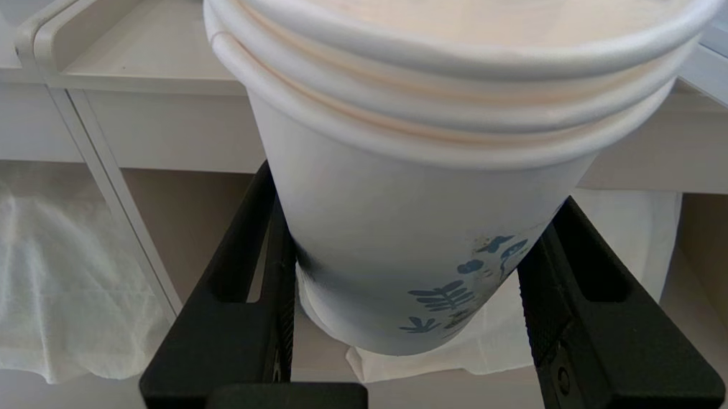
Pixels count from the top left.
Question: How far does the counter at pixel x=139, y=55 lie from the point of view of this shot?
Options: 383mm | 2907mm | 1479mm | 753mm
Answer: 383mm

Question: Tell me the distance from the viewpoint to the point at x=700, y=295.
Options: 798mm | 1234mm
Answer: 798mm

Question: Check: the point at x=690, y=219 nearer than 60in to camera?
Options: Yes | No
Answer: Yes

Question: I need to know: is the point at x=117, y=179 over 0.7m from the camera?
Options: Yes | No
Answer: No

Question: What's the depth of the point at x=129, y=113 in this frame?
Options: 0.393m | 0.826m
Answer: 0.393m

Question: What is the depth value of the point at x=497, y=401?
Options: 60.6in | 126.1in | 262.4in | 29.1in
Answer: 29.1in

